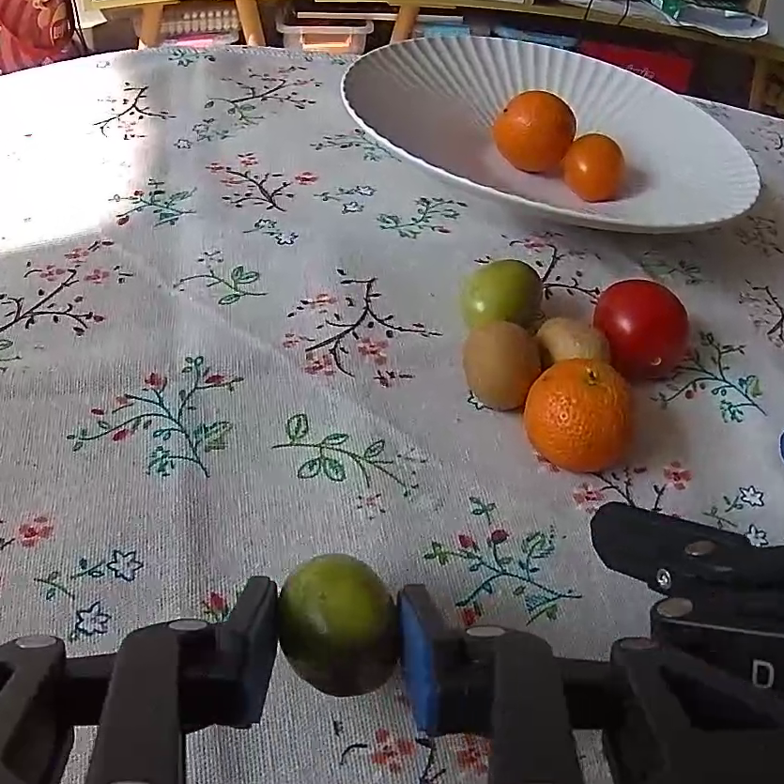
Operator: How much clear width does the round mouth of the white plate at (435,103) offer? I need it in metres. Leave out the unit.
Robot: 0.194
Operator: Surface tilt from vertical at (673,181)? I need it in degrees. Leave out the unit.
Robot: 64
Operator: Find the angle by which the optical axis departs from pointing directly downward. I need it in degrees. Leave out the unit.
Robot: 44
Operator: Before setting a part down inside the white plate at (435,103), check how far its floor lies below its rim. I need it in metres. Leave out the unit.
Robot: 0.035
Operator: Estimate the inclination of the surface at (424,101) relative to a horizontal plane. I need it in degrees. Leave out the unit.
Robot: 26
